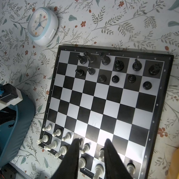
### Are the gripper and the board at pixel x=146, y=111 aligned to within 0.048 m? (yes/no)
No.

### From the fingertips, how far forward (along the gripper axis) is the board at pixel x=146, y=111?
Around 3.8 in.

